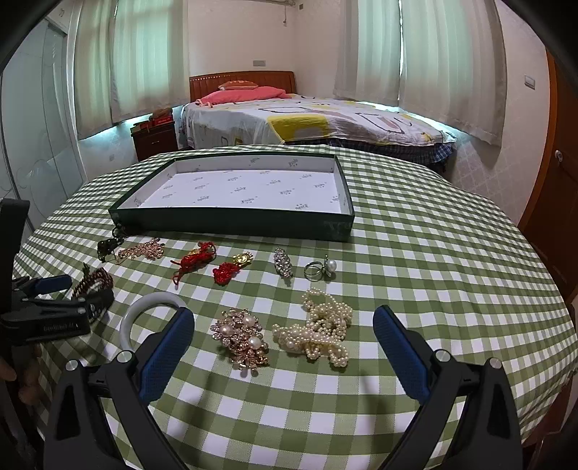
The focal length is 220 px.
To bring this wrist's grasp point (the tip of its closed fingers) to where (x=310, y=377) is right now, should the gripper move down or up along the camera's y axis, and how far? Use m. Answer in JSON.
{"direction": "down", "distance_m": 0.050}

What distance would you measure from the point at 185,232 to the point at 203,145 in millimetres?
1357

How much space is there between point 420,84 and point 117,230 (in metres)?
1.928

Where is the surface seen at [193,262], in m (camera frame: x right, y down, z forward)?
(-0.087, 0.014, 0.207)

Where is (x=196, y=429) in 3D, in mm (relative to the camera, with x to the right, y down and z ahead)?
(-54, 114, 97)

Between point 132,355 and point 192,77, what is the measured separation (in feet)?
9.171

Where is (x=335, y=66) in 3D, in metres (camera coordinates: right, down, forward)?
(0.583, -1.972, 1.739)

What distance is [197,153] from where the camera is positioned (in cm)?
52.5

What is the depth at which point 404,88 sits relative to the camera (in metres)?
1.207

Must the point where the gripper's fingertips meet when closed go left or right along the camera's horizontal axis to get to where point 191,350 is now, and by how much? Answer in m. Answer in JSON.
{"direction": "left", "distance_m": 0.069}

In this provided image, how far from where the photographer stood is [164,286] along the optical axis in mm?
192

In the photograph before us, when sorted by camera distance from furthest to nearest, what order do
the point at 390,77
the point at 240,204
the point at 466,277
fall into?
the point at 390,77 > the point at 240,204 > the point at 466,277

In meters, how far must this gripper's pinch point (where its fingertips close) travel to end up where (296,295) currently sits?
0.058

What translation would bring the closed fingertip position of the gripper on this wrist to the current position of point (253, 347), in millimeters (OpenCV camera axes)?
(-20, 31, 9)

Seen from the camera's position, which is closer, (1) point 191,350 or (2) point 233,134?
(1) point 191,350

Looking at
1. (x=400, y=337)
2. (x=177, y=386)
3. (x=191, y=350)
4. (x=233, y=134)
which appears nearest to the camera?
(x=400, y=337)

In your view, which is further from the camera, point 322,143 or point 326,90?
point 326,90

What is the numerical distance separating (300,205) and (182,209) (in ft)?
0.501

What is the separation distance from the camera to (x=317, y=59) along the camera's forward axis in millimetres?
1886

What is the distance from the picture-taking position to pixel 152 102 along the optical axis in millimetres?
1707

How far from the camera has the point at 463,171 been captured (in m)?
1.145

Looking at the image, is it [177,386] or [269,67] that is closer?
[177,386]

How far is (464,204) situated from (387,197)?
0.664 ft

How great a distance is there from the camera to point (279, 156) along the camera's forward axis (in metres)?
0.387

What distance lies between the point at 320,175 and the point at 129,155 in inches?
102.24

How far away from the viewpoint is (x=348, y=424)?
10.0cm

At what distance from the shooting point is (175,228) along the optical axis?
10.09 inches
